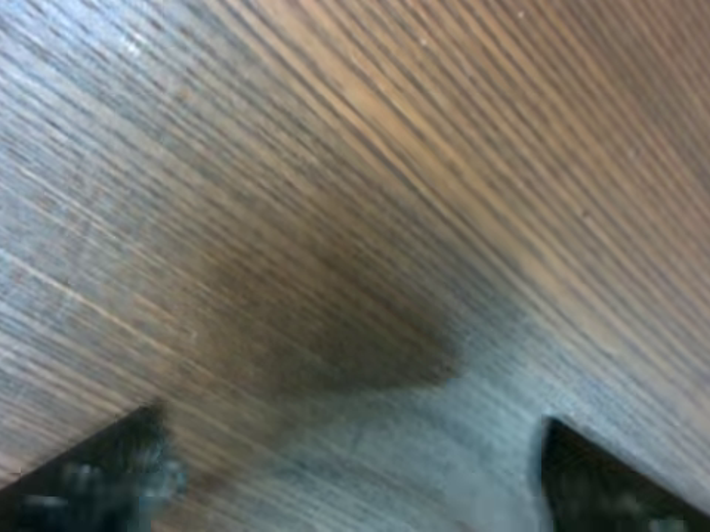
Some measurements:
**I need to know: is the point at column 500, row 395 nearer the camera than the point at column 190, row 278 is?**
no

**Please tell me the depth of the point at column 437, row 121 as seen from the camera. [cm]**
9.6 centimeters

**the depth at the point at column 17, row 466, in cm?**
9.3 centimeters

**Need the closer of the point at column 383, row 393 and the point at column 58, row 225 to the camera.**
the point at column 58, row 225

